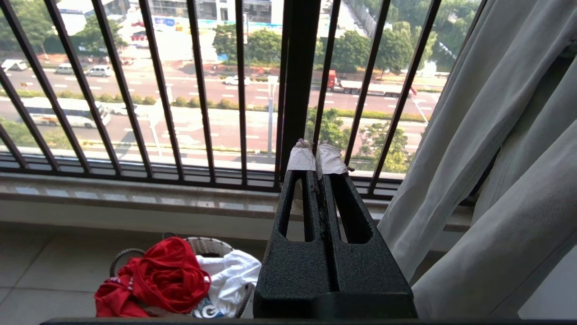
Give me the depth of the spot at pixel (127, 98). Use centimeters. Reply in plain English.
In camera coordinates, the spot at pixel (127, 98) has a depth of 97.4 centimeters.

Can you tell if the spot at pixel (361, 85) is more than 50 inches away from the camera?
No

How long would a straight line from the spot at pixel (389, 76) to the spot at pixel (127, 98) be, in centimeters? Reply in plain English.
The straight-line distance between the spot at pixel (389, 76) and the spot at pixel (127, 98) is 84.7 centimeters.

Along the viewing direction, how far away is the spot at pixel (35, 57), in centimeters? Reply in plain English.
Measured from the camera, the spot at pixel (35, 57) is 90.6 centimeters away.

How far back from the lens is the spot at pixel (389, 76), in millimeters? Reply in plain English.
The z-distance from the camera to the spot at pixel (389, 76) is 910 millimeters.

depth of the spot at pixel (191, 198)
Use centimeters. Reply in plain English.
The spot at pixel (191, 198) sits 118.8 centimeters from the camera.

